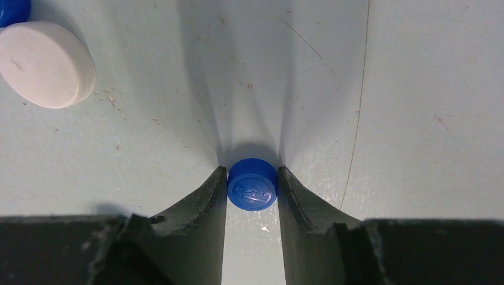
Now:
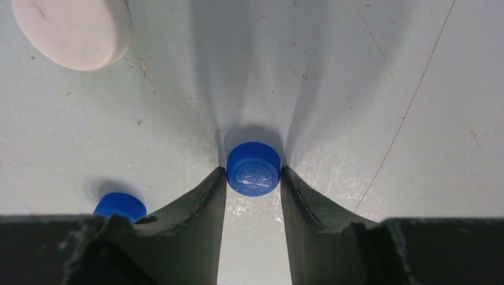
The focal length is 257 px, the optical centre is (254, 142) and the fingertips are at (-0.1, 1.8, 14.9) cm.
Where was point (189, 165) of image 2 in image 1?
[169, 182]
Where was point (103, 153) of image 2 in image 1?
[94, 179]
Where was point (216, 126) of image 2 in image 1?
[182, 143]
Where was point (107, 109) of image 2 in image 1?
[89, 139]
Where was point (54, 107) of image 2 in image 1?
[48, 143]
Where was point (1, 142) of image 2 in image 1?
[12, 178]
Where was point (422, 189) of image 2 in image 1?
[403, 182]
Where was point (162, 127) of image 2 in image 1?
[137, 150]
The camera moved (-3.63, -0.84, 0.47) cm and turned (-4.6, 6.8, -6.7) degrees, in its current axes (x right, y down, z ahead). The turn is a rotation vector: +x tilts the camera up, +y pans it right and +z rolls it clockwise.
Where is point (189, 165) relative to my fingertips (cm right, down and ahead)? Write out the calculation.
In image 1: (169, 182)
Lens distortion: small
With the camera's turn undone = (169, 182) rotated by (4.6, -6.8, 6.7) degrees = (131, 150)
Shift in x = 131 − 189 = -58 px
Pixels from centre = 131 − 254 = -123 px
Depth = (focal length × move right − pixels from centre × move ahead) ÷ shift = (257 × (-3.63) − (-123) × 0.47) ÷ (-58) = (-932.91 − (-57.81)) ÷ (-58) = -875.1 ÷ (-58) = 15.1 cm
Right of the camera = (x − centre x) × depth ÷ focal length = (189 − 254) × 15.1 ÷ 257 = -3.8 cm
Down from the camera = (y − centre y) × depth ÷ focal length = (165 − 142) × 15.1 ÷ 257 = 1.4 cm
From the fingertips = (right, down, depth) − fingertips = (-3.8, 1.4, 15.1) − (-0.1, 1.8, 14.9) = (-3.7, -0.4, 0.2) cm
Between the fingers? maybe
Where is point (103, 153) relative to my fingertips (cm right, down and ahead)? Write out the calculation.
In image 1: (94, 179)
Lens distortion: small
With the camera's turn undone = (94, 179) rotated by (4.6, -6.8, 6.7) degrees = (47, 138)
Shift in x = 47 − 103 = -56 px
Pixels from centre = 47 − 254 = -207 px
Depth = (focal length × move right − pixels from centre × move ahead) ÷ shift = (257 × (-3.63) − (-207) × 0.47) ÷ (-56) = (-932.91 − (-97.29)) ÷ (-56) = -835.62 ÷ (-56) = 14.9 cm
Right of the camera = (x − centre x) × depth ÷ focal length = (103 − 254) × 14.9 ÷ 257 = -8.8 cm
Down from the camera = (y − centre y) × depth ÷ focal length = (153 − 142) × 14.9 ÷ 257 = 0.6 cm
From the fingertips = (right, down, depth) − fingertips = (-8.8, 0.6, 14.9) − (-0.1, 1.8, 14.9) = (-8.7, -1.2, 0.0) cm
Between the fingers? no
